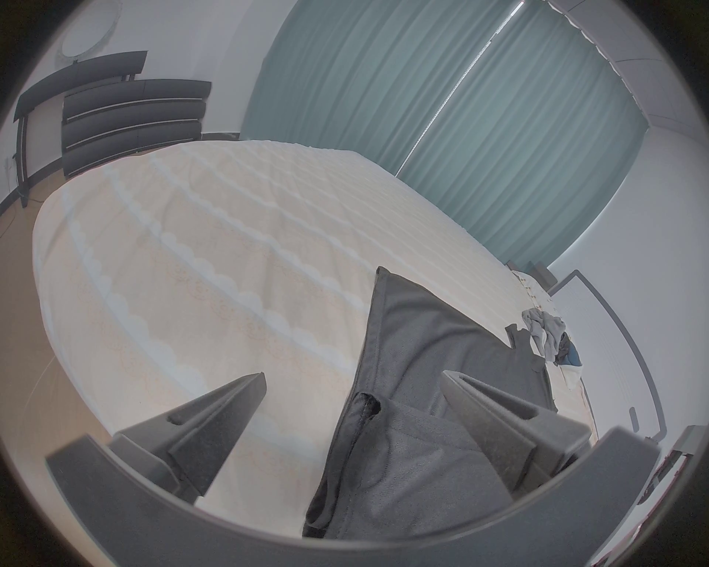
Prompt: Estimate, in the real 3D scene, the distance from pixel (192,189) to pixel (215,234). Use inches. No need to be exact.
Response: 4 inches

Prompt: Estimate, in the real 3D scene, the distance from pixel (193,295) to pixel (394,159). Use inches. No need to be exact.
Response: 65 inches

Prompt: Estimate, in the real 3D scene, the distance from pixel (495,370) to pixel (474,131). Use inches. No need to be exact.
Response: 65 inches

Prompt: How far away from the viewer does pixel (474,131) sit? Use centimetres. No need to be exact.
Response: 104 centimetres

